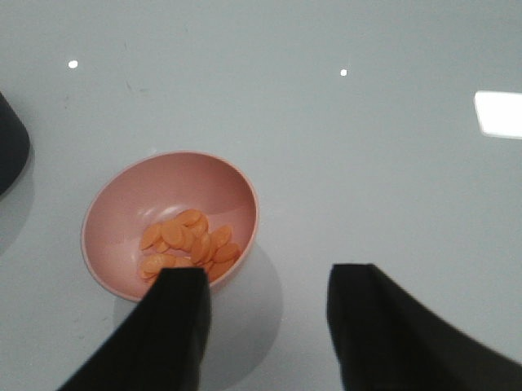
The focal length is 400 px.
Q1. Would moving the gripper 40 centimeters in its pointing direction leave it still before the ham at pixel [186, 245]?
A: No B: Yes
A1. A

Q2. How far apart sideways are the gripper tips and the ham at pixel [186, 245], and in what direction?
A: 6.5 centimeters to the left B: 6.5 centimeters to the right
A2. A

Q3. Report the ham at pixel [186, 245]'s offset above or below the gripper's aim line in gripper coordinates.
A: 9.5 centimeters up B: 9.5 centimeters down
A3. B

